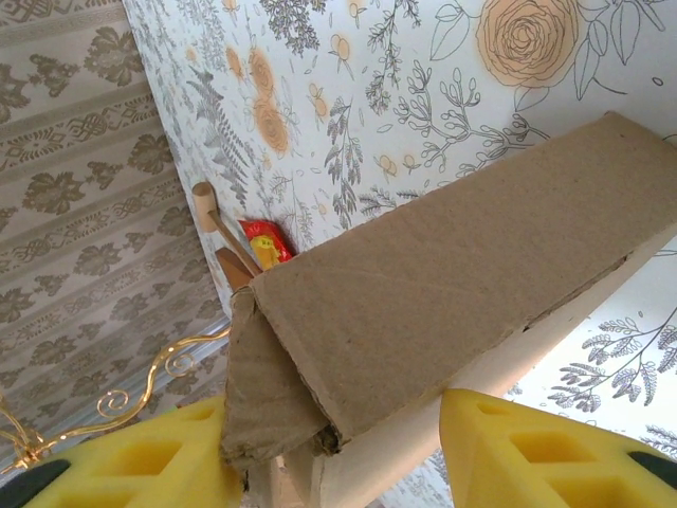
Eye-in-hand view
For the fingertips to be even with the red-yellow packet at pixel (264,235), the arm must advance 334 mm.
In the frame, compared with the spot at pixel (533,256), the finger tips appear lower.
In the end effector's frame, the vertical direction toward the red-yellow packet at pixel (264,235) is down.
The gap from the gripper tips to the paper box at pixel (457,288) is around 37 mm.
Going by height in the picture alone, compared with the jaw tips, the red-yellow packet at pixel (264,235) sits higher.
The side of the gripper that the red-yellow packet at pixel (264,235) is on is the left.
